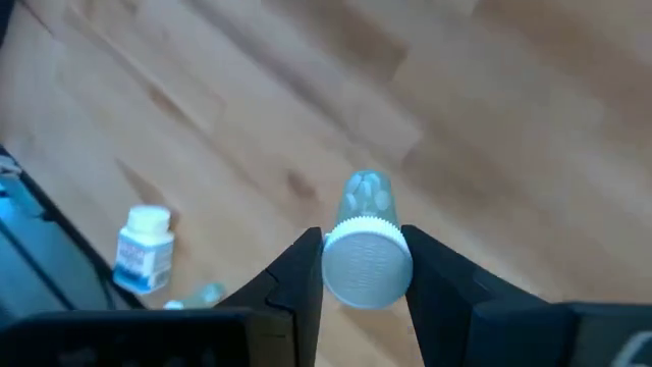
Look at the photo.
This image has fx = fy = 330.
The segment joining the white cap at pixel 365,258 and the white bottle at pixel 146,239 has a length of 32.0 cm.
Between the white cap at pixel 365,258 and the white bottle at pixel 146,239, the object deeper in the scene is the white bottle.
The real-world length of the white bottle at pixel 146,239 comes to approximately 9.3 cm.
